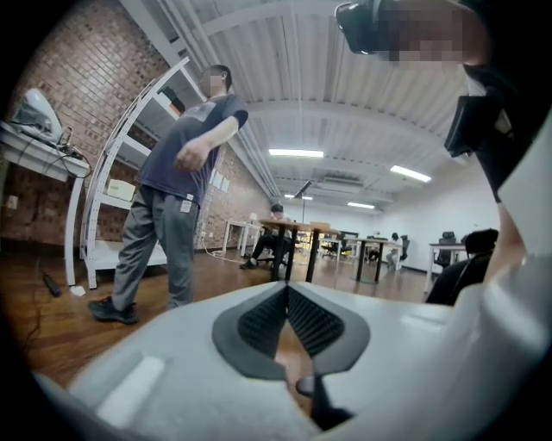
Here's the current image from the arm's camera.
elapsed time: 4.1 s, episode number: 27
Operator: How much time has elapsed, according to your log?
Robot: The elapsed time is 4.1 s.
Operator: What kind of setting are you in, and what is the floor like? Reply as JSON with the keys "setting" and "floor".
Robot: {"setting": "indoor workspace", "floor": "brown wood-look"}
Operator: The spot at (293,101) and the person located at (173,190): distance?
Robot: 2.45 metres.
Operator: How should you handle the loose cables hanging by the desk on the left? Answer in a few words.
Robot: Gently, without tugging or snagging them.
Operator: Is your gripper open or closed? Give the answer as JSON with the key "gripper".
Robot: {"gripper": "open"}
